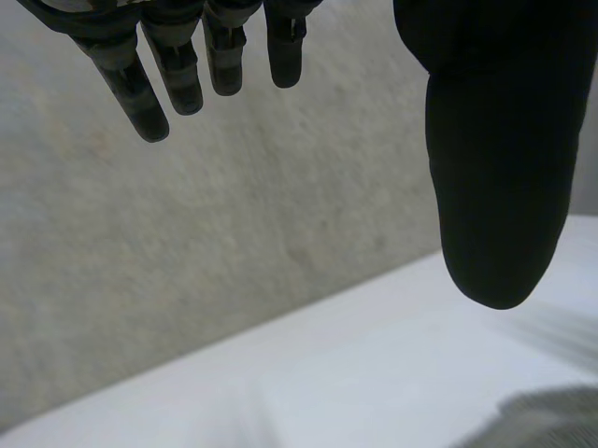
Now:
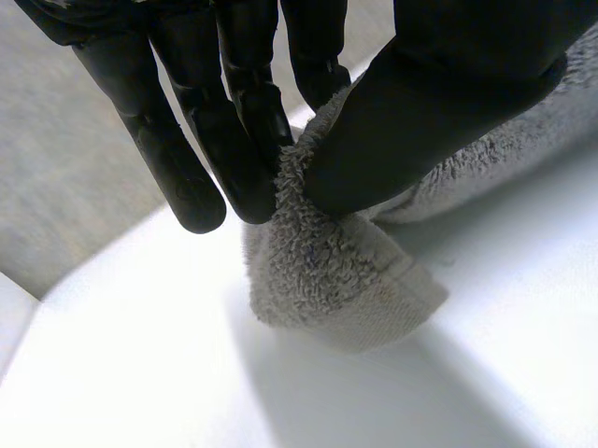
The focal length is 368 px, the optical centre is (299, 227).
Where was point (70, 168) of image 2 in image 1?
[68, 332]
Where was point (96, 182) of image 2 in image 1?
[84, 347]
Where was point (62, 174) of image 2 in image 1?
[60, 335]
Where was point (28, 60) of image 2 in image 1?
[74, 251]
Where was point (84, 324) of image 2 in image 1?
out of view
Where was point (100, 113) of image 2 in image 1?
[110, 296]
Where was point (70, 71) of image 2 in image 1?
[101, 263]
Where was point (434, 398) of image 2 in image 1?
out of view
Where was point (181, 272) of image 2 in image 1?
out of view
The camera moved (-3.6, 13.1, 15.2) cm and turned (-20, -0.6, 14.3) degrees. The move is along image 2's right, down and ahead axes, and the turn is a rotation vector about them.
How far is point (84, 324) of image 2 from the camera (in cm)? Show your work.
Match in image 1: out of view, so can't triangulate
Estimated depth ≈ 43.7 cm
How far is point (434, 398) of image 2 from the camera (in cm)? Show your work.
Match in image 1: out of view, so can't triangulate
Estimated depth ≈ 24.0 cm
